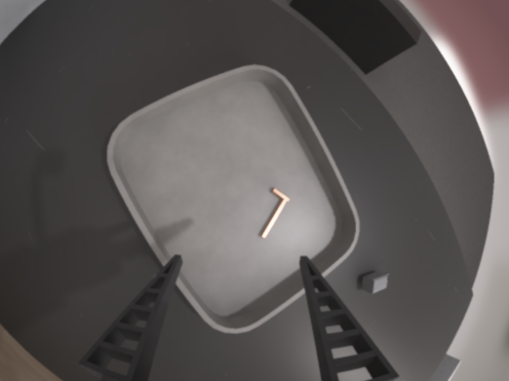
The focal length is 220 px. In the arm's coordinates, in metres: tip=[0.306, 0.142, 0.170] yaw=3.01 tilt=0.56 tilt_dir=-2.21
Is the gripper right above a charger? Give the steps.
Charger: pixel (374, 282)
Where the gripper would land: (218, 237)
Gap right in the image ≈ 0.220 m
Gap up in the image ≈ -0.078 m
Image right, in the arm's axes = (cos(yaw), sin(yaw)) = (cos(3.01), sin(3.01)) = (-0.991, 0.131)
Image up, in the arm's axes = (-sin(yaw), cos(yaw)) = (-0.131, -0.991)
Move = gap right · image right + gap up · image up = 0.220 · (-0.991, 0.131) + (-0.078) · (-0.131, -0.991) = (-0.208, 0.106) m
Target = tip + move = (0.306, 0.142) + (-0.208, 0.106) = (0.098, 0.248) m
Distance to move = √((-0.208)² + 0.106²) = 0.233 m
Lined up (within 0.02 m)? 0.233 ≥ 0.02, so no
